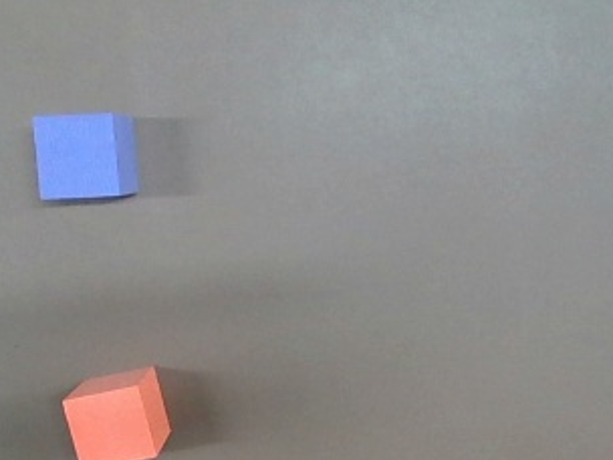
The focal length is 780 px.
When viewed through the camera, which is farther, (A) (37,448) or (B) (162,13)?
(A) (37,448)

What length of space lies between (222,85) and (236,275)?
15.2 centimetres

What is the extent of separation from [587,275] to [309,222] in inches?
9.21

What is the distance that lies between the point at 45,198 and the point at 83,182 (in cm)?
7.8

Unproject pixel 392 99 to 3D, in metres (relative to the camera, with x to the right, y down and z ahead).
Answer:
(0.068, -0.101, 0.631)

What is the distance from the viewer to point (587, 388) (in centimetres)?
65.3

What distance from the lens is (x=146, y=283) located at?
2.137 feet

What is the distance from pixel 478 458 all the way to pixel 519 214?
213 millimetres

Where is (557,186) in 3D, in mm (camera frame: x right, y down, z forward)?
(203, -34, 635)

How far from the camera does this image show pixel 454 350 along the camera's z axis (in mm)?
651

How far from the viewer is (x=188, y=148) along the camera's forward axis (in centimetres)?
63.8

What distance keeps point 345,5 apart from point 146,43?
0.159m

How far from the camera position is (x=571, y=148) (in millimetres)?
632

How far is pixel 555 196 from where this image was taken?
2.087 ft

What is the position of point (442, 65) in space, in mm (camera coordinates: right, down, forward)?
(107, -127, 627)

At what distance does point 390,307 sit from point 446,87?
0.182 meters

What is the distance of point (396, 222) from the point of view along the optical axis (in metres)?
0.641

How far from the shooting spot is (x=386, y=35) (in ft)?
2.052

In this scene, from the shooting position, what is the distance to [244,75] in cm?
63.1

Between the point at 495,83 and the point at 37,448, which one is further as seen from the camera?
the point at 37,448
